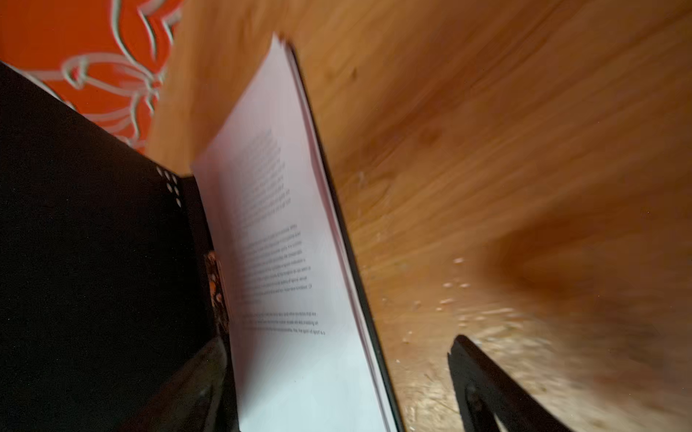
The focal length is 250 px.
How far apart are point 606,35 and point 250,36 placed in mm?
241

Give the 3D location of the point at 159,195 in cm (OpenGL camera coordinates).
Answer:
(-21.8, 2.2, -28.0)

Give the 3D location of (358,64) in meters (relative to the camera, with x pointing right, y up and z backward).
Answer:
(0.007, 0.086, -0.146)

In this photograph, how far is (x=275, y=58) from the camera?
0.632ft

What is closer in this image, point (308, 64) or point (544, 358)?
point (544, 358)

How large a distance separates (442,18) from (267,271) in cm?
21.4

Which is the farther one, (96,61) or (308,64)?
(96,61)

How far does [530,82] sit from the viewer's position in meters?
0.098

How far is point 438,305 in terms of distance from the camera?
0.423 feet

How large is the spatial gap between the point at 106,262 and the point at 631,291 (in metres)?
0.318

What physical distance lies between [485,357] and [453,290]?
44mm

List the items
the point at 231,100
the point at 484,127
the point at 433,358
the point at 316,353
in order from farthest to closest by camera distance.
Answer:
the point at 231,100 > the point at 316,353 > the point at 433,358 > the point at 484,127

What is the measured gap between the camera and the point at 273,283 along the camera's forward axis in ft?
0.737

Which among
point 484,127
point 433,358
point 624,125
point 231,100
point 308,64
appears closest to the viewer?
point 624,125

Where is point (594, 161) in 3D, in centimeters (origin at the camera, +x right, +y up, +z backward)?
(8.8, 1.8, -8.9)

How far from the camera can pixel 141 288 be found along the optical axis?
22.2cm

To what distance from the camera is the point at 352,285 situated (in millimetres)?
164

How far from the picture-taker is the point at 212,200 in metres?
0.298

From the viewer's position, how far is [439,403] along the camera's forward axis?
13.5cm

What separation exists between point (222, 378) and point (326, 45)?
180 mm

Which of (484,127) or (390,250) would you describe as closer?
(484,127)

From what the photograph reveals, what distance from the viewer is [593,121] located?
0.289 feet

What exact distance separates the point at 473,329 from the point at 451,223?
4.8cm
